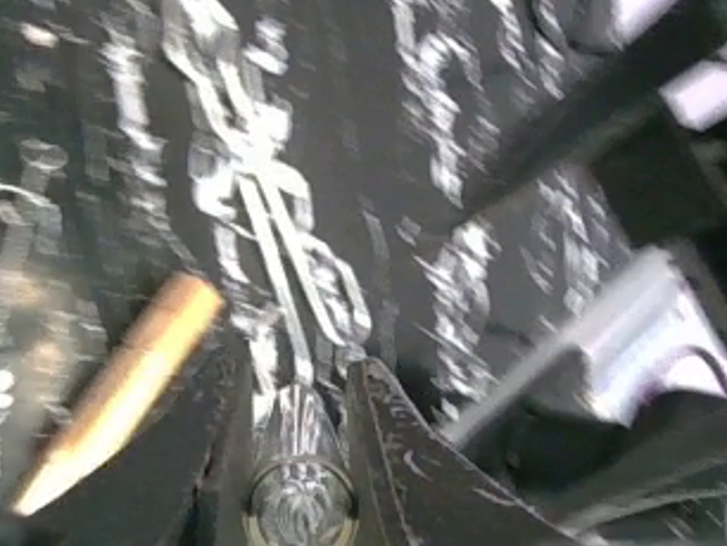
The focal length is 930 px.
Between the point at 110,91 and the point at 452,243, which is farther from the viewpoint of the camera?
the point at 452,243

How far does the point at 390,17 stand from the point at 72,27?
0.651ft

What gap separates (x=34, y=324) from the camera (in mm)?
329

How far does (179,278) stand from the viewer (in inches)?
14.77

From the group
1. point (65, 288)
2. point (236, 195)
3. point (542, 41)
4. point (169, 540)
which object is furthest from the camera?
point (542, 41)

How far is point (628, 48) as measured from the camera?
0.824 feet

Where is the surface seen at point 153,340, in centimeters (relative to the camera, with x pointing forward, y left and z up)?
(35.6, 8.2, -2.6)

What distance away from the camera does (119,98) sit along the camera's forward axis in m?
0.352

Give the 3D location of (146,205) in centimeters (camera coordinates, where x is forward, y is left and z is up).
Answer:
(36.6, 8.7, 2.7)

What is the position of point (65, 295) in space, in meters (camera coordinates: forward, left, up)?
(0.338, 0.110, -0.008)

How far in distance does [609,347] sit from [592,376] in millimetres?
35

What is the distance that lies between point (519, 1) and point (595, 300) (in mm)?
237

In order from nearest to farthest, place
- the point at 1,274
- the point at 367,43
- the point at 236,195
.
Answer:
1. the point at 1,274
2. the point at 236,195
3. the point at 367,43

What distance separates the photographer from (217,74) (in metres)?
0.392

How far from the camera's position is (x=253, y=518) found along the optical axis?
0.120 metres

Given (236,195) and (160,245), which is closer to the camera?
(160,245)

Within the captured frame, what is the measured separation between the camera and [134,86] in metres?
0.357

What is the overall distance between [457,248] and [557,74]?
169 millimetres

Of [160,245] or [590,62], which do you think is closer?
[160,245]

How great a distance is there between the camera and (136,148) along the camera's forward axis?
36.0cm

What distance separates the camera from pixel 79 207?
1.121ft

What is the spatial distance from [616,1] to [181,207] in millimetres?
458

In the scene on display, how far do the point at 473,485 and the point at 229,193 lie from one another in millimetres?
323
